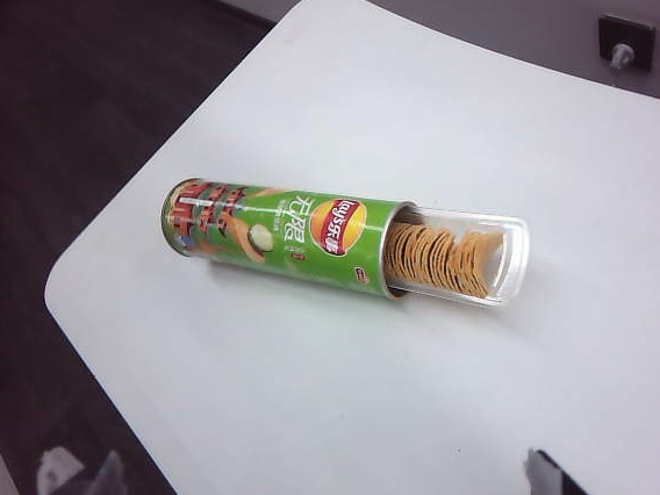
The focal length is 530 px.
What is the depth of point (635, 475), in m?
0.293
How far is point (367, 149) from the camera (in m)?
0.483
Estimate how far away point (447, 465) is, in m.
0.330
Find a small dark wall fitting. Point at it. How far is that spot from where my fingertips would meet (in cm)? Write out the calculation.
Where the fingertips would meet: at (324, 457), depth ~ 9.6 cm
Small dark wall fitting: at (626, 38), depth ~ 83.7 cm
Ahead = object depth - fingertip depth = 83.7 - 9.6 = 74.1 cm
Right of the fingertips ~ 40.8 cm
Down from the fingertips ~ -37.2 cm
Total distance = sqrt(ahead**2 + right**2 + down**2) = sqrt(74.1**2 + 40.8**2 + (-37.2)**2) = 92.4 cm
